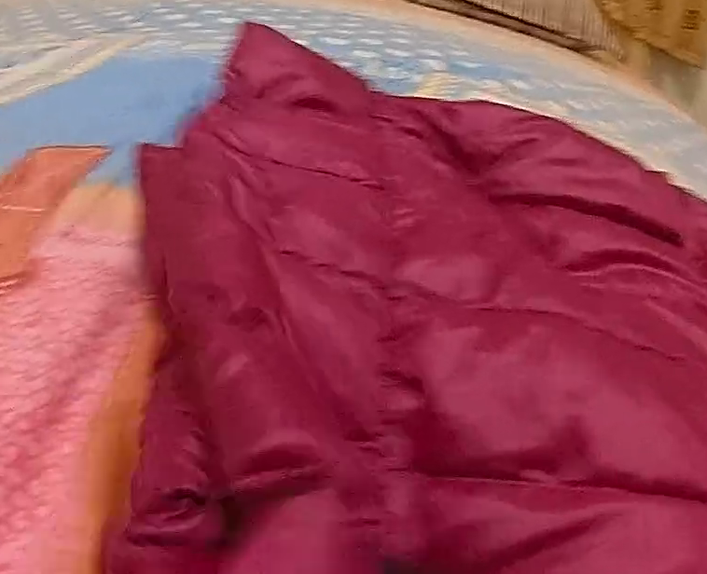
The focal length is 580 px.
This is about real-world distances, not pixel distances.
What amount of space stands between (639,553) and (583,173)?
6.63 inches

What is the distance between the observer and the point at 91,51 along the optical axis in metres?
0.458

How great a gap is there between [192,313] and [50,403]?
0.051 meters

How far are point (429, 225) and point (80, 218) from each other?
0.464ft

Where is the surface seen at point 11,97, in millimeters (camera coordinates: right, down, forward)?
(-233, -152, 347)

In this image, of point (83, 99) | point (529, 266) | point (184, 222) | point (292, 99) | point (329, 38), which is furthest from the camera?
point (329, 38)

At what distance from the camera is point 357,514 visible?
0.103 m

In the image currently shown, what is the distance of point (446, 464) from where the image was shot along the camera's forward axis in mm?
125

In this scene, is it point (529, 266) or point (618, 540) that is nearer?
point (618, 540)

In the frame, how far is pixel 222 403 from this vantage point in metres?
0.113

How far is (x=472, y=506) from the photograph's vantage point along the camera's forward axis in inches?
4.53

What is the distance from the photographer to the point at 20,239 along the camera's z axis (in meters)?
0.206

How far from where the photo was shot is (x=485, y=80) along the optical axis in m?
0.591

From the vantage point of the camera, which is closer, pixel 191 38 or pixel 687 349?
pixel 687 349

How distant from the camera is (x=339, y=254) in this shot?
16.5 cm

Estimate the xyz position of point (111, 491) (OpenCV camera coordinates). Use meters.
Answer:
(-0.058, 0.047, 0.123)

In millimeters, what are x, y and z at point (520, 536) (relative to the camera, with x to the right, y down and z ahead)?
(36, 50, 109)

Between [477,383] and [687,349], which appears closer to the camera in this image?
[477,383]

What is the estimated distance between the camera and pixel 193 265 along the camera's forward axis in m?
0.146

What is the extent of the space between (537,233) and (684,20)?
5.820ft

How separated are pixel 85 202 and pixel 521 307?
185mm

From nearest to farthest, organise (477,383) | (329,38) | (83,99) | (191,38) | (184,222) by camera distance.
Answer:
(477,383)
(184,222)
(83,99)
(191,38)
(329,38)

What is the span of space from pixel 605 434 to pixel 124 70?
0.413 metres
